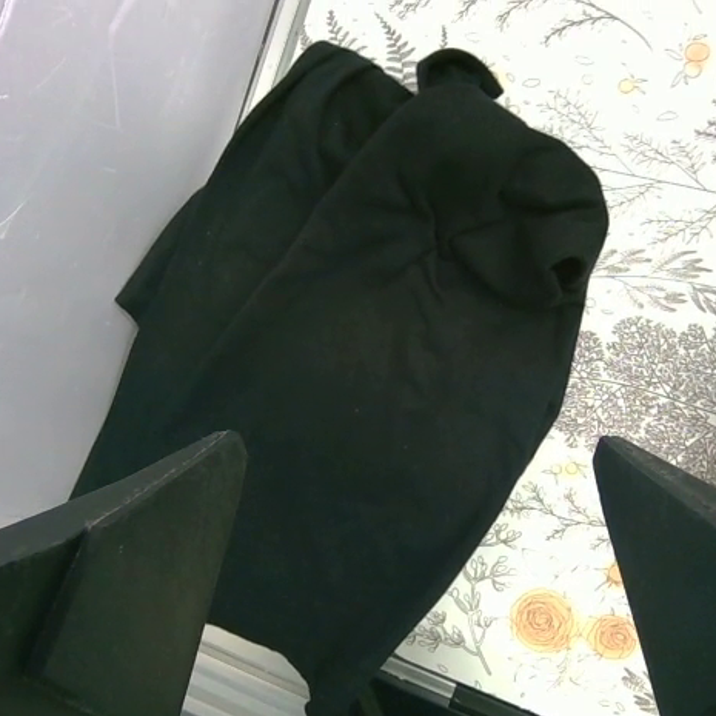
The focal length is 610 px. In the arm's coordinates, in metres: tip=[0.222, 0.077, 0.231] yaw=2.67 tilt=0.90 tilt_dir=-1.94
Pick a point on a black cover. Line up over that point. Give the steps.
Black cover: at (382, 344)
Spot straight below the gripper: (465, 411)
Gap right in the image: about -0.049 m
Gap up in the image: about 0.038 m
Image right, in the arm's axes = (cos(yaw), sin(yaw)) = (cos(2.67), sin(2.67)) = (-0.891, 0.454)
Image up, in the arm's axes = (-sin(yaw), cos(yaw)) = (-0.454, -0.891)
Move = gap right * image right + gap up * image up = -0.049 * (-0.891, 0.454) + 0.038 * (-0.454, -0.891) = (0.026, -0.056) m
New position = tip + move = (0.222, 0.077) + (0.026, -0.056) = (0.248, 0.021) m
Length of the move = sqrt(0.026^2 + (-0.056)^2) = 0.062 m
Lined up before moving (within 0.02 m)? 0.062 >= 0.02, so no
